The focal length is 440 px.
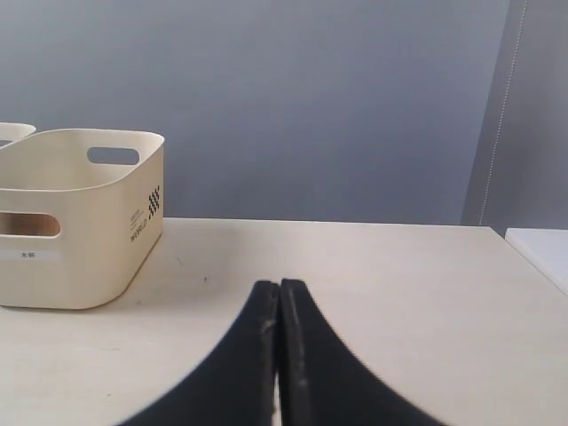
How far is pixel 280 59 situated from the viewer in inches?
35.41

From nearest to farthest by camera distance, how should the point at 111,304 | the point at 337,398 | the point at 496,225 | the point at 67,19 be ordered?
1. the point at 337,398
2. the point at 111,304
3. the point at 67,19
4. the point at 496,225

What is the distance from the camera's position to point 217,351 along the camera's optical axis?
0.081 metres

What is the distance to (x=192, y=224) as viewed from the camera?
2.243 ft

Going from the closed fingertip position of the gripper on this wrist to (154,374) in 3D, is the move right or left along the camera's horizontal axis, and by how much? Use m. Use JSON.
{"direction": "left", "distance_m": 0.113}

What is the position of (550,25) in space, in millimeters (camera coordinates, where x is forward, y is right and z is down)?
(847, 515, -325)

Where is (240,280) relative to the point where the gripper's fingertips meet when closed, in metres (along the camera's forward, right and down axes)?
(0.419, -0.051, 0.074)

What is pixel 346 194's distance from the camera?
1.009m

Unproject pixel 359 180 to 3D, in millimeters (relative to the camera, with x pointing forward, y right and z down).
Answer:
(995, 176, -31)

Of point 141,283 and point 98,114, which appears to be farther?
point 98,114

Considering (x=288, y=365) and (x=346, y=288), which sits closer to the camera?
(x=288, y=365)

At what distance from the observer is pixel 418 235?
672mm

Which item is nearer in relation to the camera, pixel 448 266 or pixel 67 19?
pixel 448 266

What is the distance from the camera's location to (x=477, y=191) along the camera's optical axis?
985 millimetres

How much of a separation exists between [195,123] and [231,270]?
1.569 feet

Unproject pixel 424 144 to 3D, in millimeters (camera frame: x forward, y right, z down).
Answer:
(961, 311, -109)

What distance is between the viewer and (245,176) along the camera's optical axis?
995mm

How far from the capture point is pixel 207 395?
66 millimetres

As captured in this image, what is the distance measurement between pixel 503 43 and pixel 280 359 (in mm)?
958

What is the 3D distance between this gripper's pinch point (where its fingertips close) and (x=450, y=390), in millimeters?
336

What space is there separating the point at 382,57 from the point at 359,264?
1.634ft

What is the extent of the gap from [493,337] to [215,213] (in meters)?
0.696

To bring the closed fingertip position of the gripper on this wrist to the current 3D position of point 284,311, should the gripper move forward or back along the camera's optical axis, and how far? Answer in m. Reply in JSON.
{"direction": "back", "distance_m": 0.023}

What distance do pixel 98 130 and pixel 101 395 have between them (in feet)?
1.267

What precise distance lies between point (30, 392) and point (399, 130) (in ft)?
2.642

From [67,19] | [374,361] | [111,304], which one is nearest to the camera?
[374,361]

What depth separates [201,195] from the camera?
101.4 centimetres
